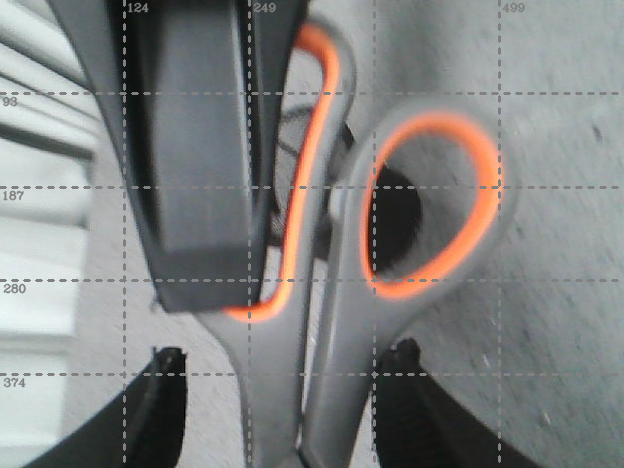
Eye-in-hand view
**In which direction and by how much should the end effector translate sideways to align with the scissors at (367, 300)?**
right by 1.8 centimeters

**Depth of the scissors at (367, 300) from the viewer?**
10.7 centimeters

